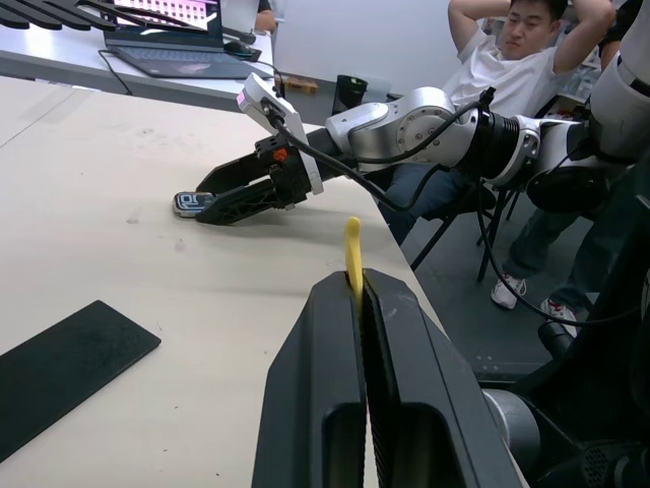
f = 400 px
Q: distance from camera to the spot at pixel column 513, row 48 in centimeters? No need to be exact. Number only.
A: 113
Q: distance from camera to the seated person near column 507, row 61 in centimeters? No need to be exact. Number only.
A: 115
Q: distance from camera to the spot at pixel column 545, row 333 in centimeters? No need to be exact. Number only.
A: 58
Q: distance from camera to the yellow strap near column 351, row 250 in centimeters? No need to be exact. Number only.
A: 9
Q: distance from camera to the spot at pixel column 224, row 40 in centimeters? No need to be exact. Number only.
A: 114
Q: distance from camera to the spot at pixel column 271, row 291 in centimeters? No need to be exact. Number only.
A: 31
